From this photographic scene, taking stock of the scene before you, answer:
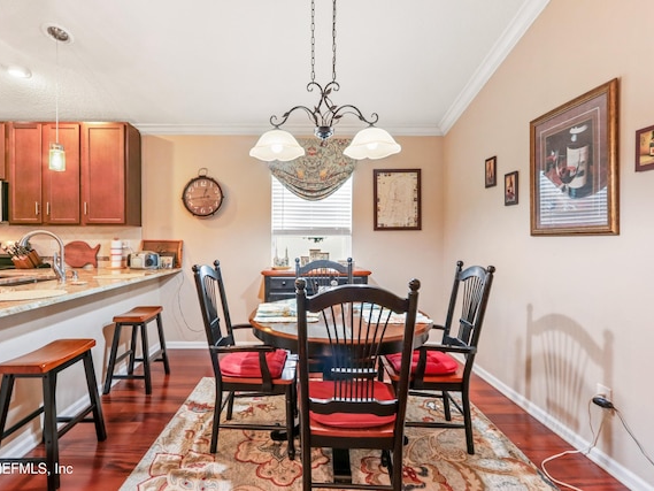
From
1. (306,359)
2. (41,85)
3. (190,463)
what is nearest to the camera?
(306,359)

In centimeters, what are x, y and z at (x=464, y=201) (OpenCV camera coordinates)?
(138, -44, 342)

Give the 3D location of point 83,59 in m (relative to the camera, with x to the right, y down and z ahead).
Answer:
(-1.97, -1.50, 2.60)

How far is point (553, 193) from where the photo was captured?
2.18 meters

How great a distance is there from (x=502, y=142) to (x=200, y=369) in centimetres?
335

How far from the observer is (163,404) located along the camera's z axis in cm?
247

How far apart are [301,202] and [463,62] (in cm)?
208

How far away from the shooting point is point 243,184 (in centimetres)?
385

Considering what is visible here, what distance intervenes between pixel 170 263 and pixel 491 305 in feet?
10.9

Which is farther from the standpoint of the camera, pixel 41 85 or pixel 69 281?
pixel 41 85

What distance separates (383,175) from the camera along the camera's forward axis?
3.92m

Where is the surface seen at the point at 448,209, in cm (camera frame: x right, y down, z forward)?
(137, -40, 383)

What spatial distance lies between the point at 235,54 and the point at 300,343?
2.42 m

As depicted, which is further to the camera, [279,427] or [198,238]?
[198,238]

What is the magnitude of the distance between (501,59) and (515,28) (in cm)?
28

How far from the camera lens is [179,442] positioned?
6.51 ft

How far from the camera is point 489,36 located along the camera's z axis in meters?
2.53

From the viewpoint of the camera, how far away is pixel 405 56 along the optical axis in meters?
2.71

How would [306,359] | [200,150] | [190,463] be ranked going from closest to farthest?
[306,359], [190,463], [200,150]

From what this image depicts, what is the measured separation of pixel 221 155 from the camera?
3.83 meters

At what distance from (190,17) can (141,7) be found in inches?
11.7

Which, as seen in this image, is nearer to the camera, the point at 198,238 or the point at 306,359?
the point at 306,359

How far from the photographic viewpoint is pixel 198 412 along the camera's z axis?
2353 mm
